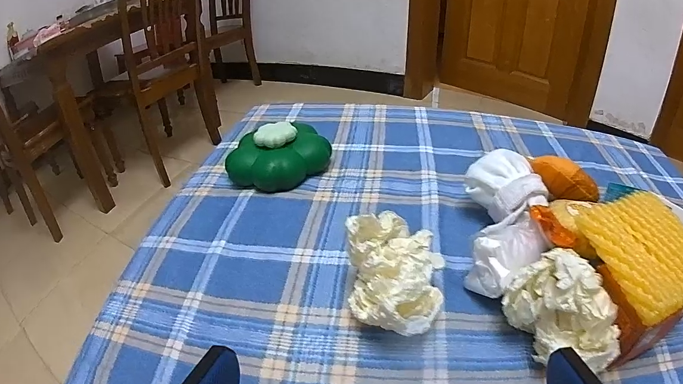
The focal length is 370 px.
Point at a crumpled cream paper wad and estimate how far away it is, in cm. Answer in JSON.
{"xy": [395, 282], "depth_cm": 18.2}
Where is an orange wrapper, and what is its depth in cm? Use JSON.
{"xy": [571, 177], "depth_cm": 24.1}
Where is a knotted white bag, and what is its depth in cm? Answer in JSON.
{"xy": [505, 255], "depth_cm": 20.4}
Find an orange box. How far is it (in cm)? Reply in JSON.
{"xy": [648, 333], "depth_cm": 15.5}
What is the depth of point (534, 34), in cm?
164.0
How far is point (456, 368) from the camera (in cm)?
18.5
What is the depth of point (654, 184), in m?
0.340
